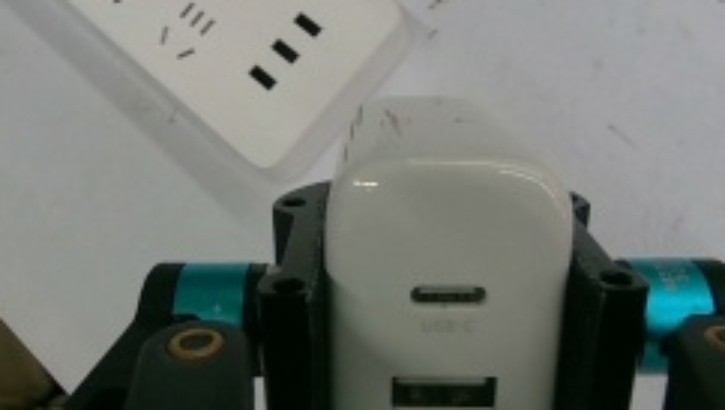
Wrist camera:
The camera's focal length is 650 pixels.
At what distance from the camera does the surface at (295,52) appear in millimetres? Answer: around 260 millimetres
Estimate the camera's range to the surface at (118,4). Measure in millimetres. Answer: around 279 millimetres
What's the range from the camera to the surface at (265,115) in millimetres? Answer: around 258 millimetres
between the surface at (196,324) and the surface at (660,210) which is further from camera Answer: the surface at (660,210)
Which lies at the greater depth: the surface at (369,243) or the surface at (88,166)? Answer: the surface at (88,166)
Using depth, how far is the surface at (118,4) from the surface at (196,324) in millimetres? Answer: around 243 millimetres
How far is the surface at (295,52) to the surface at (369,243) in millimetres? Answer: around 193 millimetres
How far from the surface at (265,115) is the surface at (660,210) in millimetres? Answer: around 159 millimetres
